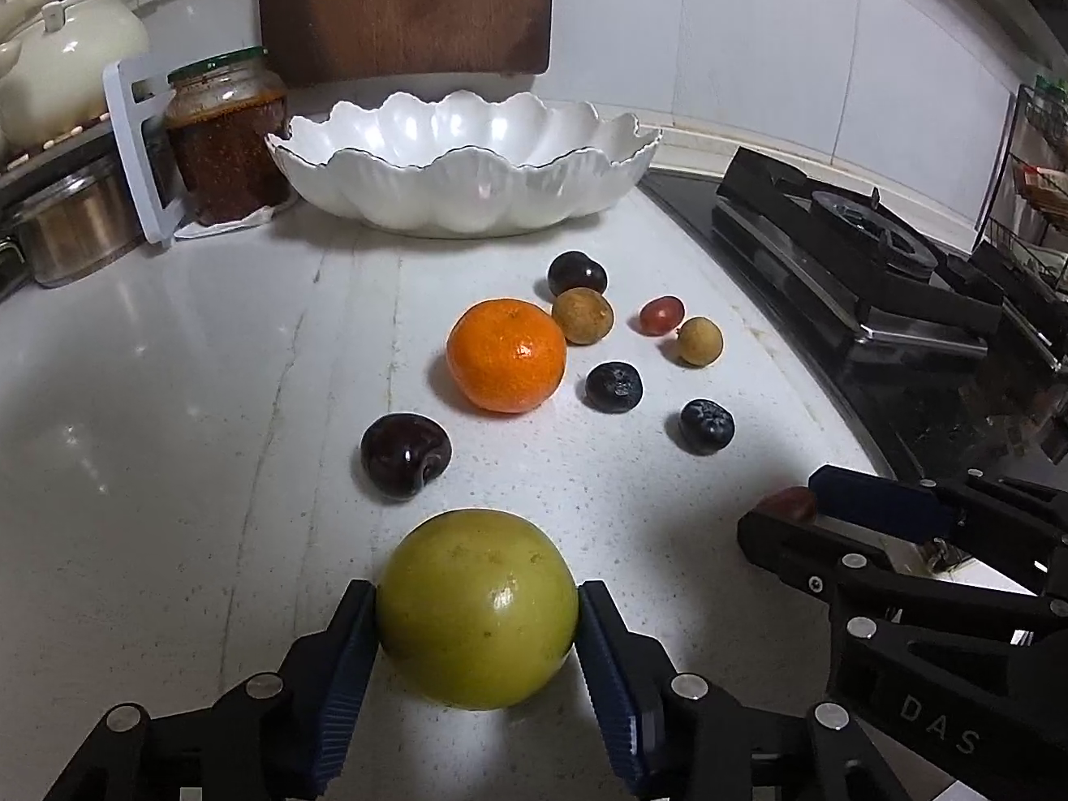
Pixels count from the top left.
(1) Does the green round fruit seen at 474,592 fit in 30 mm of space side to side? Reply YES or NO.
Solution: NO
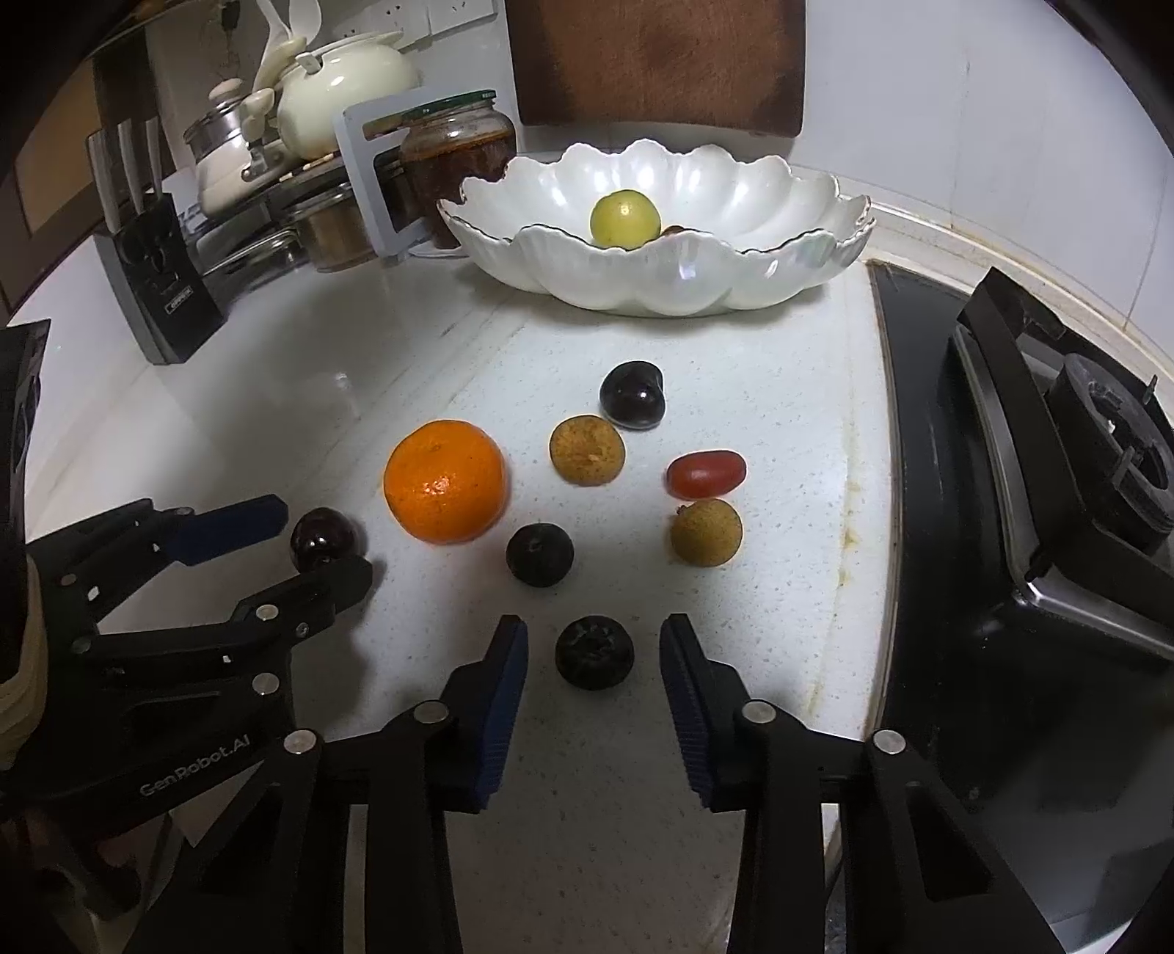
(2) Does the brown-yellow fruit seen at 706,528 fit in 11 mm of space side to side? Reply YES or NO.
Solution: NO
